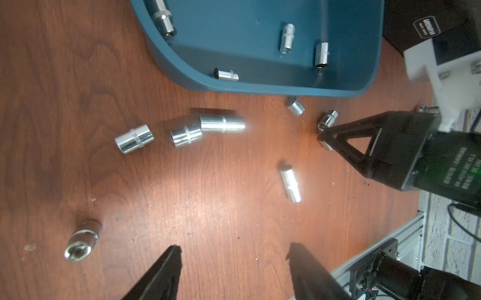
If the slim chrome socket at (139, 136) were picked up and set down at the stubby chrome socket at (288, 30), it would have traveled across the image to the right.
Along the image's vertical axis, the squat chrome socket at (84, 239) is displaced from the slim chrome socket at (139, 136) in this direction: down.
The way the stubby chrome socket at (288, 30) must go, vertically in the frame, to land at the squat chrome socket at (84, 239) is down.
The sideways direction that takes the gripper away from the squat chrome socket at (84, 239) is right.
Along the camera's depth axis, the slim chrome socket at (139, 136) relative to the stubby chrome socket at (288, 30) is closer.
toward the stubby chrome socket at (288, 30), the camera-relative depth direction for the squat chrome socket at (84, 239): farther
